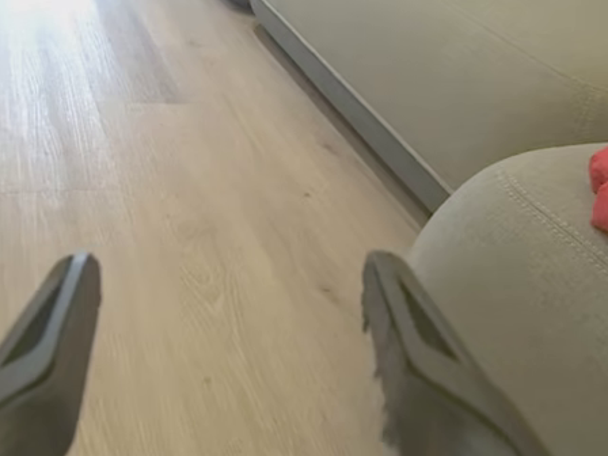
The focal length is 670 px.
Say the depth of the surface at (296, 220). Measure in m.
Roughly 1.058 m
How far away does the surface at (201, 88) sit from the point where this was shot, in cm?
Roughly 138.2 cm
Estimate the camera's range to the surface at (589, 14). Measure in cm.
Roughly 98.9 cm
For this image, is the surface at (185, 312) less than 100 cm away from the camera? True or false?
True
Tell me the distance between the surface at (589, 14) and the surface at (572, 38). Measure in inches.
Roughly 5.1 in
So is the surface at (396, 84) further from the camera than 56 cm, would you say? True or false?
True
